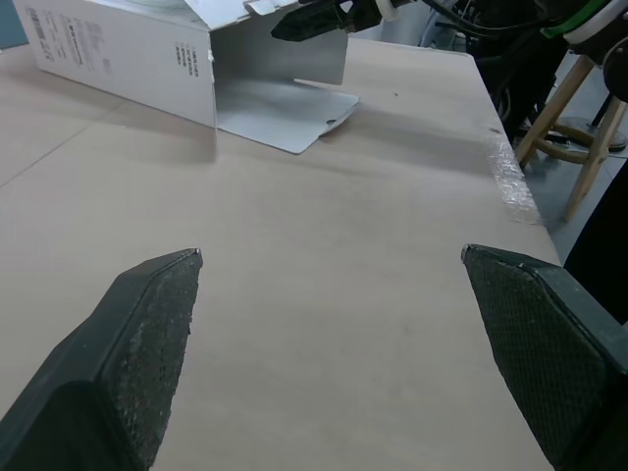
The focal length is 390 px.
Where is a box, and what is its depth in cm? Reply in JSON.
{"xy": [203, 61], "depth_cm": 31.1}
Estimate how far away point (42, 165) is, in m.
0.29
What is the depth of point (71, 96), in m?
0.40
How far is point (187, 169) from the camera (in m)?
0.30
